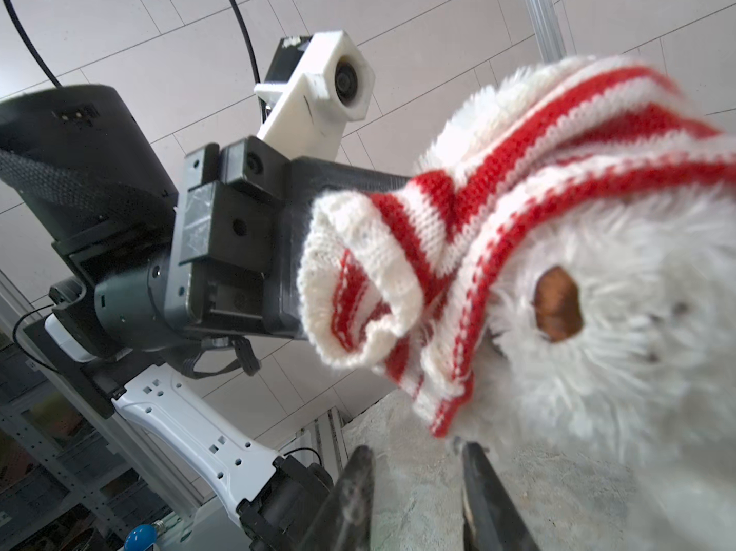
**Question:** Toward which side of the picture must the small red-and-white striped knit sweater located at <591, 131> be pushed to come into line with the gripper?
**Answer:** left

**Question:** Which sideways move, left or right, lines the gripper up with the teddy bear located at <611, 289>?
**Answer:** right

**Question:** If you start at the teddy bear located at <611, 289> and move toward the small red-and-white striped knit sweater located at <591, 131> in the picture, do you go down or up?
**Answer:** up

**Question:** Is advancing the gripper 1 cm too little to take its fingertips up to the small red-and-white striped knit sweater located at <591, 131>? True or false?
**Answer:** true

